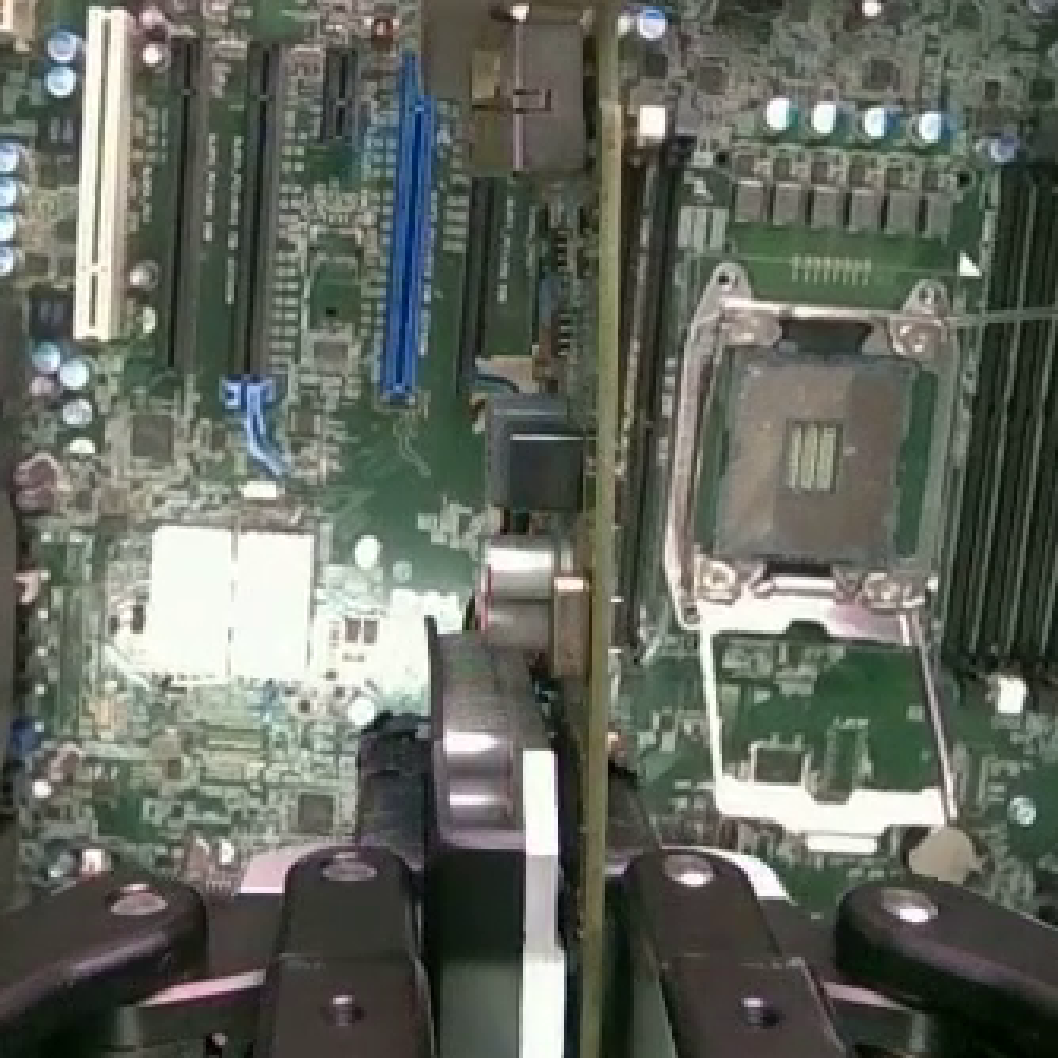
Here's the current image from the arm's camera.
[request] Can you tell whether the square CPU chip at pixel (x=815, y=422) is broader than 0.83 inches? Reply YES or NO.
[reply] YES
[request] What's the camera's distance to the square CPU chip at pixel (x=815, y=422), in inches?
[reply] It's roughly 13.5 inches from the lens.
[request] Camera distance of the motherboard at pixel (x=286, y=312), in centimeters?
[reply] I'd say 33.9 centimeters.
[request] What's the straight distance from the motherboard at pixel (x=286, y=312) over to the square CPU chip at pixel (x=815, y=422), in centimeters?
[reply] Roughly 14.8 centimeters in a straight line.
